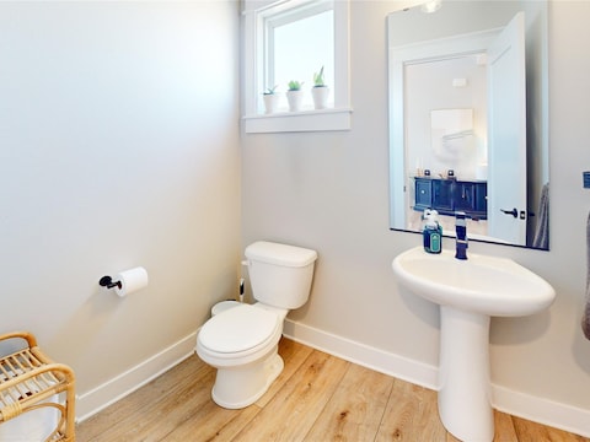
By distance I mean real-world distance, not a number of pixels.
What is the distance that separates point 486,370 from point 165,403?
1469 mm

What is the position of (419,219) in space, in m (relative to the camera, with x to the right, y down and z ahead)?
(0.64, -0.01, 1.85)

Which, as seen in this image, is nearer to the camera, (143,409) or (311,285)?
(143,409)

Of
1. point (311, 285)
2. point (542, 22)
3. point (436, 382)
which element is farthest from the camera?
point (311, 285)

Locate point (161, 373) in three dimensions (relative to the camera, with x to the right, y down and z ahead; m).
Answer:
(-0.74, 0.84, 1.90)

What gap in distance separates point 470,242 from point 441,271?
0.21 meters

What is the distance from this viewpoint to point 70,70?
4.65ft

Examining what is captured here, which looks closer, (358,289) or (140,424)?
(140,424)

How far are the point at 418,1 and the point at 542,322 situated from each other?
159 cm

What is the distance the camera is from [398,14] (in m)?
1.79

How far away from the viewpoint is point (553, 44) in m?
1.49

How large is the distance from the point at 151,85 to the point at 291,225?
1.11m

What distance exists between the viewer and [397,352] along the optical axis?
1.94m

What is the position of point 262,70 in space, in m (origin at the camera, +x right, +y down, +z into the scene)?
(-0.22, -0.99, 2.31)

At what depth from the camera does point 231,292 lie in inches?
95.3

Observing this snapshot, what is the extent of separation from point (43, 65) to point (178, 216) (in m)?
0.92

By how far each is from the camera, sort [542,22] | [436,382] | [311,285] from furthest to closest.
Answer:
[311,285]
[436,382]
[542,22]

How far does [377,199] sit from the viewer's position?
1922 mm

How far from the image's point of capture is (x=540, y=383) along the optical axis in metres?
1.62

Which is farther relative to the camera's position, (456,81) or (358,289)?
(358,289)

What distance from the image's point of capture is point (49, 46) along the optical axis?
134cm

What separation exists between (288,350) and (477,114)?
1.65 m

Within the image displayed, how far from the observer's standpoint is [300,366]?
203cm
